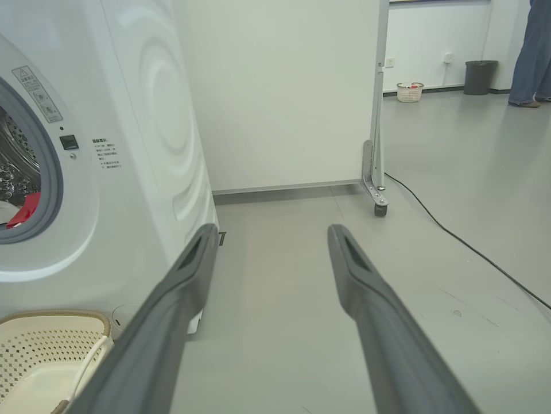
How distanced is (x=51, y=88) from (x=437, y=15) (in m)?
3.807

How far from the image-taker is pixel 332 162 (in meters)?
1.186

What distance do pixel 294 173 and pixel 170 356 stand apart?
1.152m

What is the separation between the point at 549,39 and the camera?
2.234m

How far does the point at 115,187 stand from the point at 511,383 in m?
0.822

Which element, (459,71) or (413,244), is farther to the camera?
(459,71)

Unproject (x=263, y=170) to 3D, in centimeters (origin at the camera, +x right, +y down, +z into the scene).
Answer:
(-5.7, -15.1, 118.1)

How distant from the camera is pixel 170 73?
2.215 feet

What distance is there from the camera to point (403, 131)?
6.999 ft

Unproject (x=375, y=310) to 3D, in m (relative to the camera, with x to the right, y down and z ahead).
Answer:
(0.026, 0.027, 0.073)

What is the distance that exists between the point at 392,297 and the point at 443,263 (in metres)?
0.917

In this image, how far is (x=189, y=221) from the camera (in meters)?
0.688

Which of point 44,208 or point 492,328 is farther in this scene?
point 492,328

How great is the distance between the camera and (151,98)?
0.537m

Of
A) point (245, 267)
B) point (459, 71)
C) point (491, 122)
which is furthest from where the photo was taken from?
point (459, 71)

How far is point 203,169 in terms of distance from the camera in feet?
3.001

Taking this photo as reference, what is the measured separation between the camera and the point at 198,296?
0.084 m

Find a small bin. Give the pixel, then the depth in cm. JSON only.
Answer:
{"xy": [480, 77], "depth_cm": 310.2}
